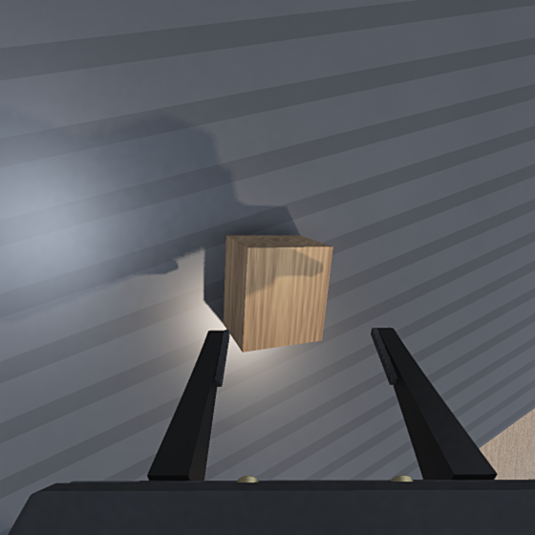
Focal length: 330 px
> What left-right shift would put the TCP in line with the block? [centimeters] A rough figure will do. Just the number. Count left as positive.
+1
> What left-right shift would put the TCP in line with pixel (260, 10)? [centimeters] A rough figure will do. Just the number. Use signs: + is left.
+2
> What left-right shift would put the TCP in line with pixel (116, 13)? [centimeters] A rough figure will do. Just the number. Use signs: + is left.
+8
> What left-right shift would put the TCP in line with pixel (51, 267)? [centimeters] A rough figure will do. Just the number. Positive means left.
+11
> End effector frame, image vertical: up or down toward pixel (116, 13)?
up
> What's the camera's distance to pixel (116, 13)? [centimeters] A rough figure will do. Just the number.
13
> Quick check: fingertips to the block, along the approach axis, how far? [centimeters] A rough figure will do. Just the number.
2
